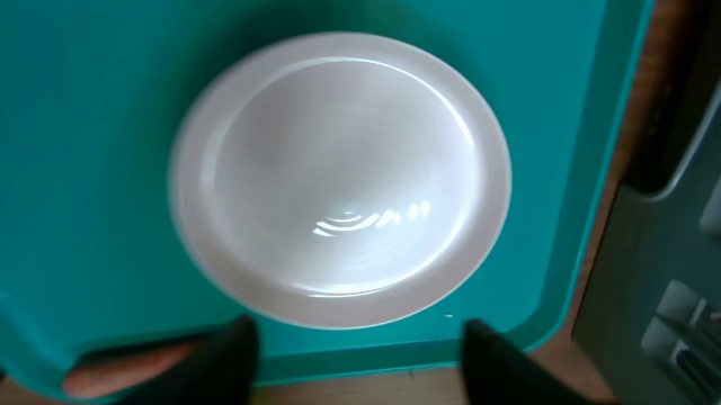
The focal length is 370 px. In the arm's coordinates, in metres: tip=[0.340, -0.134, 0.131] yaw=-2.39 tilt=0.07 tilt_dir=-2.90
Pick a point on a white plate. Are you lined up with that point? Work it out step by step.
White plate: at (341, 168)
Spot straight below the gripper: (346, 156)
Error right in the picture: about -0.003 m
Error up in the picture: about -0.006 m
Picture right, in the arm's axes = (cos(yaw), sin(yaw)) = (cos(-2.39), sin(-2.39)) = (-0.731, -0.683)
Picture up, in the arm's axes = (-sin(yaw), cos(yaw)) = (0.683, -0.731)
Move = error right * picture right + error up * picture up = -0.003 * (-0.731, -0.683) + (-0.006) * (0.683, -0.731) = (-0.002, 0.006) m
New position = tip + move = (0.340, -0.134) + (-0.002, 0.006) = (0.338, -0.128) m
Length of the move = sqrt((-0.002)^2 + 0.006^2) = 0.006 m
Lined up (within 0.02 m)? 0.006 < 0.02, so yes
